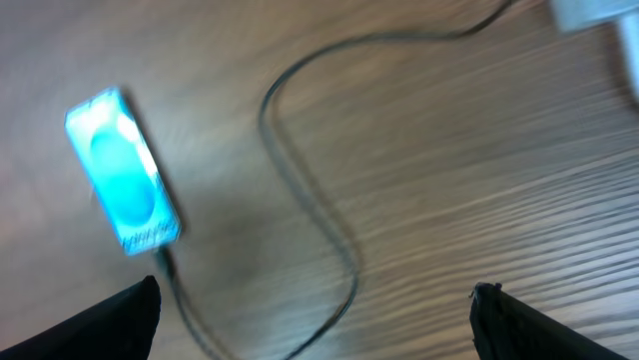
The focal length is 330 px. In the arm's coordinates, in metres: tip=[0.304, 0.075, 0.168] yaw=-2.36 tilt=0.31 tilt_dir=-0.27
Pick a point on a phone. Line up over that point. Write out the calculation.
Phone: at (101, 124)
Going straight down, the gripper lands at: (351, 187)
Gap right in the picture: about -0.228 m
Gap up in the picture: about 0.050 m
Picture right, in the arm's axes = (cos(yaw), sin(yaw)) = (cos(-2.36), sin(-2.36)) = (-0.710, -0.704)
Picture up, in the arm's axes = (-sin(yaw), cos(yaw)) = (0.704, -0.710)
Move = gap right * picture right + gap up * picture up = -0.228 * (-0.710, -0.704) + 0.050 * (0.704, -0.710) = (0.197, 0.125) m
Target = tip + move = (0.304, 0.075) + (0.197, 0.125) = (0.501, 0.200) m
Distance to move = sqrt(0.197^2 + 0.125^2) = 0.233 m
Lined up before the move (within 0.02 m)? 0.233 >= 0.02, so no
